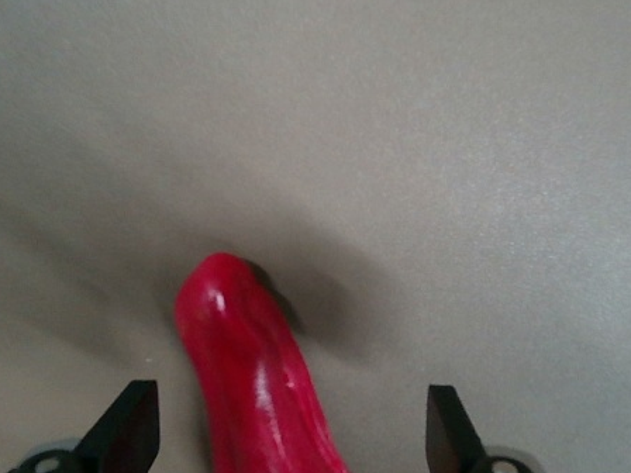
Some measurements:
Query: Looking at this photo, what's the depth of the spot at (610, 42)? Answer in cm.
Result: I'd say 15.8 centimeters.
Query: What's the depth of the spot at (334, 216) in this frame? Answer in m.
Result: 0.168 meters, roughly.
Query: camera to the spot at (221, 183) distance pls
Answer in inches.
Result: Roughly 6.5 inches from the viewpoint.
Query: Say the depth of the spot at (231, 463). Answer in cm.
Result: Roughly 16.1 centimeters from the viewpoint.
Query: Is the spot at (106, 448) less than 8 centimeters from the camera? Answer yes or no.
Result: No.
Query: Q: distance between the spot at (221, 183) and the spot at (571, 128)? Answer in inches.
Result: About 4.2 inches, straight-line.
